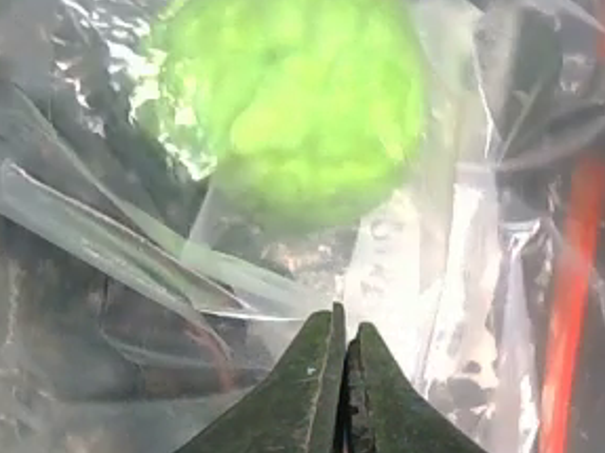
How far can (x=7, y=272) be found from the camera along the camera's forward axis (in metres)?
0.221

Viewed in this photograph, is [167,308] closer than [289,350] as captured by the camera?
No

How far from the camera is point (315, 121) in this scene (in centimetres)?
18.2

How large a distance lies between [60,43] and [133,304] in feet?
0.226

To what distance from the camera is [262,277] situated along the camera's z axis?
7.86 inches

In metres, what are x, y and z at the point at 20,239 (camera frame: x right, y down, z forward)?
(-0.074, 0.003, 0.221)

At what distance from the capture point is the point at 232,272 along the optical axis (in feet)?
0.657

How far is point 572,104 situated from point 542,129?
11 millimetres

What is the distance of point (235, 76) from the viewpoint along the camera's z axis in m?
0.183

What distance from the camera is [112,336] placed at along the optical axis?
0.724 feet

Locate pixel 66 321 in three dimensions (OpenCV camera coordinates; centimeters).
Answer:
(-6.2, 2.5, 22.1)

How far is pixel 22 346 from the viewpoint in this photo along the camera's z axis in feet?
0.722

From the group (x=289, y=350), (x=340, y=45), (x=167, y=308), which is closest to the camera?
(x=289, y=350)

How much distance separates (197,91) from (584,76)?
0.356 feet

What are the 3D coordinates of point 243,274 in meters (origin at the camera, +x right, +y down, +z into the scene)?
(-0.014, 0.012, 0.200)

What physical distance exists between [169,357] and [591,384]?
11.7 centimetres

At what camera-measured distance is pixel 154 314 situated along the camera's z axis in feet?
0.721

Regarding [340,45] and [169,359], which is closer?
[340,45]

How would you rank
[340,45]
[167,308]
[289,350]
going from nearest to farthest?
[289,350] < [340,45] < [167,308]

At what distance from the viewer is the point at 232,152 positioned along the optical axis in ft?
0.605

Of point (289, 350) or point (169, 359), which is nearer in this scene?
point (289, 350)

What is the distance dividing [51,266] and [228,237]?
53 mm

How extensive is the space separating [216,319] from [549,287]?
0.093 m
